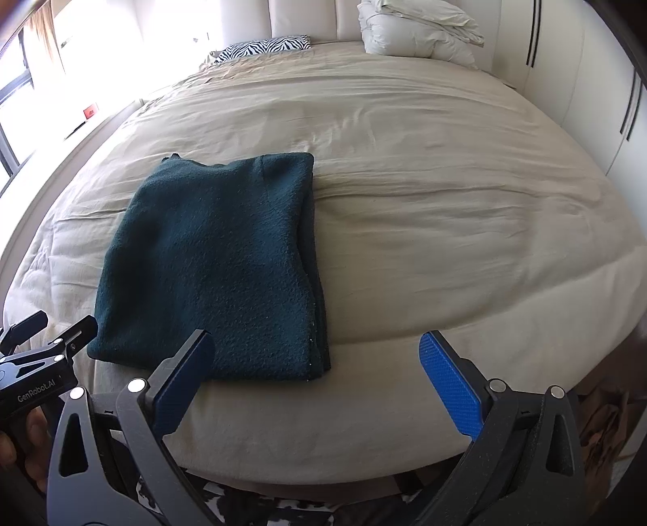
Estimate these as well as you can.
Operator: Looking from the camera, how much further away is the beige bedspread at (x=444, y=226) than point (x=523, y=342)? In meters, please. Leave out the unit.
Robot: 0.083
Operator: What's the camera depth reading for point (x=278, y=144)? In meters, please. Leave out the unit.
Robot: 0.335
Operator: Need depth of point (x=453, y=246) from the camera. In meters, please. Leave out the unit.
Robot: 0.229
